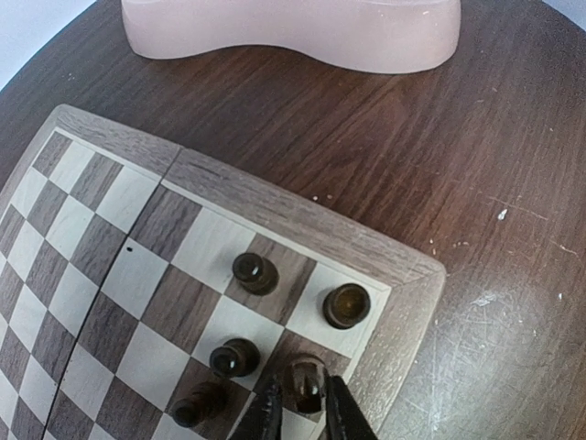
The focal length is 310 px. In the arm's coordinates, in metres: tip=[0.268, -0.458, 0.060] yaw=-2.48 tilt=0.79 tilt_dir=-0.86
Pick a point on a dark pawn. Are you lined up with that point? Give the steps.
Dark pawn: pixel (234, 359)
Going straight down, the gripper lands at: (304, 388)
Gap right in the picture ~ -0.023 m
Gap up in the picture ~ 0.009 m
Picture right, in the arm's axes = (cos(yaw), sin(yaw)) = (cos(-2.48), sin(-2.48)) = (-0.789, -0.614)
Picture up, in the arm's axes = (-sin(yaw), cos(yaw)) = (0.614, -0.789)
Move = gap right * picture right + gap up * picture up = -0.023 * (-0.789, -0.614) + 0.009 * (0.614, -0.789) = (0.024, 0.007) m
Target = tip + move = (0.268, -0.458) + (0.024, 0.007) = (0.292, -0.451) m
Distance to move = sqrt(0.024**2 + 0.007**2) = 0.025 m
Lined up (within 0.02 m)? 0.025 >= 0.02, so no
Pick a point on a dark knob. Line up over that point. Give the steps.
Dark knob: pixel (346, 304)
Going straight down, the gripper lands at: (304, 388)
Gap right in the picture ~ 0.014 m
Gap up in the picture ~ 0.027 m
Picture right, in the arm's axes = (cos(yaw), sin(yaw)) = (cos(-2.48), sin(-2.48)) = (-0.789, -0.614)
Picture up, in the arm's axes = (-sin(yaw), cos(yaw)) = (0.614, -0.789)
Move = gap right * picture right + gap up * picture up = 0.014 * (-0.789, -0.614) + 0.027 * (0.614, -0.789) = (0.006, -0.030) m
Target = tip + move = (0.268, -0.458) + (0.006, -0.030) = (0.274, -0.488) m
Distance to move = sqrt(0.006**2 + (-0.030)**2) = 0.031 m
Lined up before the move (within 0.02 m)? 0.031 >= 0.02, so no
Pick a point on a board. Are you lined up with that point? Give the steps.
Board: pixel (124, 225)
Going straight down, the gripper lands at: (304, 388)
Gap right in the picture ~ -0.092 m
Gap up in the picture ~ 0.066 m
Picture right, in the arm's axes = (cos(yaw), sin(yaw)) = (cos(-2.48), sin(-2.48)) = (-0.789, -0.614)
Picture up, in the arm's axes = (-sin(yaw), cos(yaw)) = (0.614, -0.789)
Move = gap right * picture right + gap up * picture up = -0.092 * (-0.789, -0.614) + 0.066 * (0.614, -0.789) = (0.113, 0.004) m
Target = tip + move = (0.268, -0.458) + (0.113, 0.004) = (0.381, -0.454) m
Distance to move = sqrt(0.113**2 + 0.004**2) = 0.113 m
Lined up (within 0.02 m)? 0.113 >= 0.02, so no
